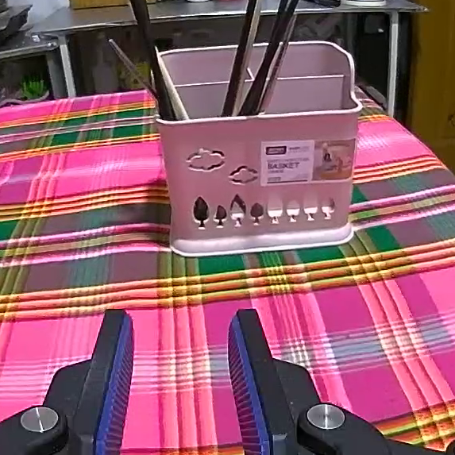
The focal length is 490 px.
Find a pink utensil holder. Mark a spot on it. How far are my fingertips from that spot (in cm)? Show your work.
Where the fingertips would meet: at (180, 339), depth ≈ 12.9 cm
Pink utensil holder: at (269, 181), depth ≈ 35.0 cm
Forward = object depth − fingertip depth = 35.0 − 12.9 = 22.1 cm
Right of the fingertips ≈ 6.6 cm
Down from the fingertips ≈ -5.3 cm
Total distance = √(forward² + right² + down²) = √(22.1² + 6.6² + (-5.3)²) = 23.7 cm
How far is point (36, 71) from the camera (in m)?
1.421
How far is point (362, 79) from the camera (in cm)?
168.3
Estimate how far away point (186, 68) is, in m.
0.400
